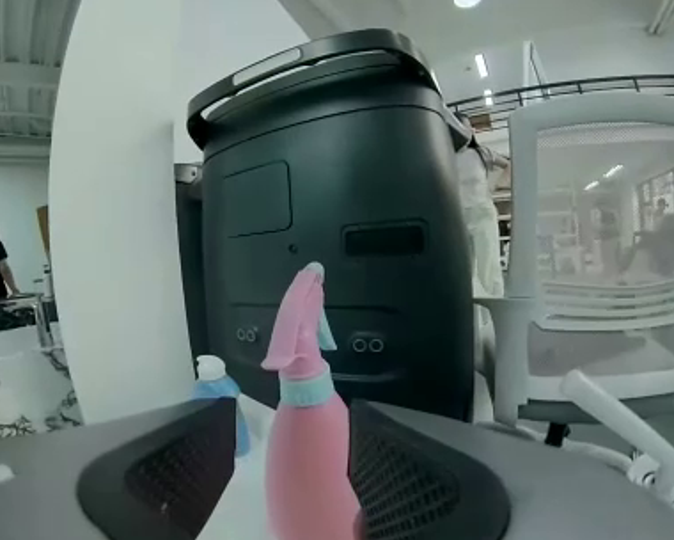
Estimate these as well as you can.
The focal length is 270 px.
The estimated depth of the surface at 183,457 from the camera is 59 millimeters.
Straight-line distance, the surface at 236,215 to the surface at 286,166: 134 millimeters.
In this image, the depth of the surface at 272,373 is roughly 466 millimeters.
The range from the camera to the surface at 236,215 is 474 millimeters.
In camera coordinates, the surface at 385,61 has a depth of 384 millimeters.
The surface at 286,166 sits 434 millimeters from the camera.
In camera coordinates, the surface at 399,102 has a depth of 392 millimeters.
